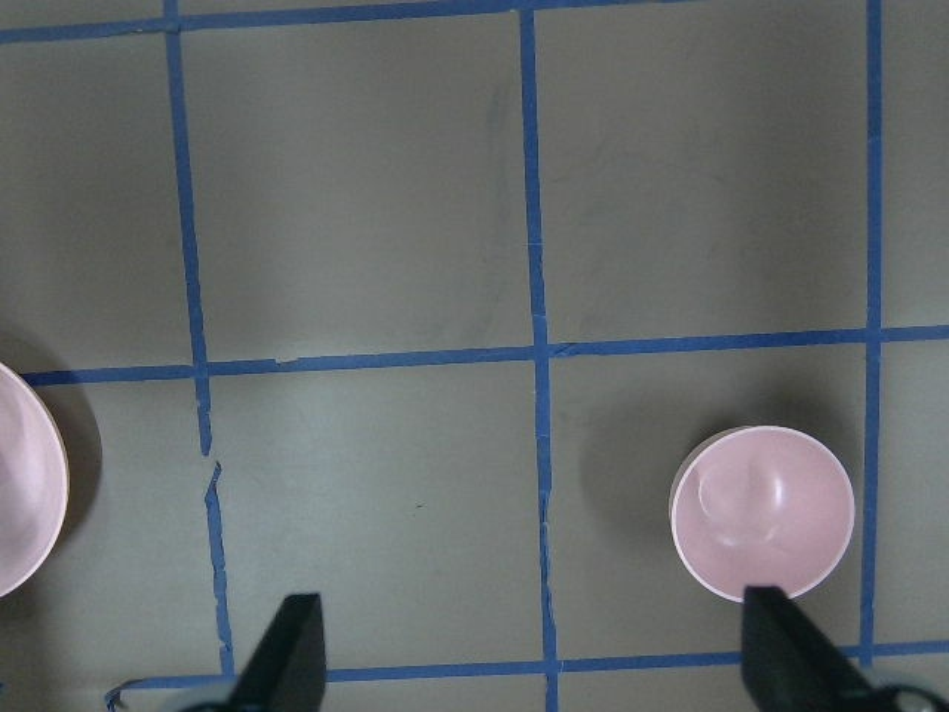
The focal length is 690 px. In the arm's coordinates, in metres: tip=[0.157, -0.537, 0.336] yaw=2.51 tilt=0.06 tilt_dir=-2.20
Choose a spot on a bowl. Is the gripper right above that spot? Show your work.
Bowl: at (762, 496)
Going straight down, the gripper lands at: (499, 417)
Gap right in the picture ≈ 0.188 m
Gap up in the picture ≈ -0.062 m
Picture right, in the arm's axes = (cos(yaw), sin(yaw)) = (cos(2.51), sin(2.51)) = (-0.807, 0.590)
Picture up, in the arm's axes = (-sin(yaw), cos(yaw)) = (-0.590, -0.807)
Move = gap right × picture right + gap up × picture up = 0.188 × (-0.807, 0.590) + (-0.062) × (-0.590, -0.807) = (-0.115, 0.161) m
Target = tip + move = (0.157, -0.537) + (-0.115, 0.161) = (0.042, -0.376) m
Length of the move = √((-0.115)² + 0.161²) = 0.198 m
Lined up (within 0.02 m)? 0.198 ≥ 0.02, so no
